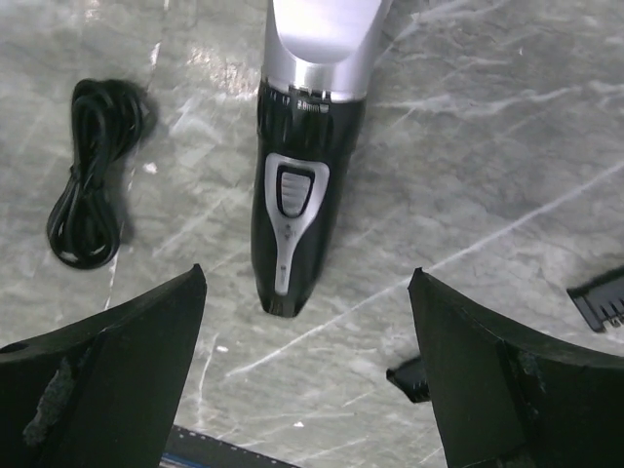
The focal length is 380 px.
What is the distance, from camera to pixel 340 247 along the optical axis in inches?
8.31

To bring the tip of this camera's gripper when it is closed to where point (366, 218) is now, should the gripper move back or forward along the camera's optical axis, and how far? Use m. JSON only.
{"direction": "forward", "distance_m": 0.050}

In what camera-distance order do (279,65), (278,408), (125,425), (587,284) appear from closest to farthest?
(125,425) → (279,65) → (587,284) → (278,408)

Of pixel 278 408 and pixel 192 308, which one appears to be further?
pixel 278 408

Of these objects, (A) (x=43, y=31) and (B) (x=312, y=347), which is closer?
(A) (x=43, y=31)

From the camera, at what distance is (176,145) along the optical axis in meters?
0.187

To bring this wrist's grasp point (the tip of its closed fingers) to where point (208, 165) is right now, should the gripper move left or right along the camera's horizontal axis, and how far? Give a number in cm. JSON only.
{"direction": "left", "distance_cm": 5.0}

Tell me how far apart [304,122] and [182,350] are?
0.086 m

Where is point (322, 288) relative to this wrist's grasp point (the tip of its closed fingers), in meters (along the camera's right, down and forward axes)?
(0.007, 0.015, 0.081)

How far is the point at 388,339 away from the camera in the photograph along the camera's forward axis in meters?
0.251

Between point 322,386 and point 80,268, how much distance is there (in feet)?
0.600

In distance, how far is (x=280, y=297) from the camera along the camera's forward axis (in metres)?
0.188

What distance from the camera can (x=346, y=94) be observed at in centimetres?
12.8

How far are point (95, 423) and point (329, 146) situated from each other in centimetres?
10.3

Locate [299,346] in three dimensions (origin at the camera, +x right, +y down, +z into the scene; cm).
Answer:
(-1.3, 7.9, 26.4)

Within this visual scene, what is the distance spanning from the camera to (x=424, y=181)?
0.183 metres

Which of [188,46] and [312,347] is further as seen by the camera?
[312,347]

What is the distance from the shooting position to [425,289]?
5.04 inches

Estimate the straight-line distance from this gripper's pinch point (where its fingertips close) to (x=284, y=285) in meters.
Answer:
0.033

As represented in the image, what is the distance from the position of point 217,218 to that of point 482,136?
13.8cm

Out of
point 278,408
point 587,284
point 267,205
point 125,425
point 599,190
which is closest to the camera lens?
point 125,425

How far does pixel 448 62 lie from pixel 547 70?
3.8 centimetres

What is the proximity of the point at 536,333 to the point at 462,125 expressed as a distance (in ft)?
0.347

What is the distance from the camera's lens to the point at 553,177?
175 millimetres

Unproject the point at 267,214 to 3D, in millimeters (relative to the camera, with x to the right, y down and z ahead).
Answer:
(-21, -7, 156)

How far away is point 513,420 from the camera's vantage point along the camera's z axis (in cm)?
6.9

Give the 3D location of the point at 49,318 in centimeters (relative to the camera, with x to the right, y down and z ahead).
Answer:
(-19.9, 6.3, 28.0)
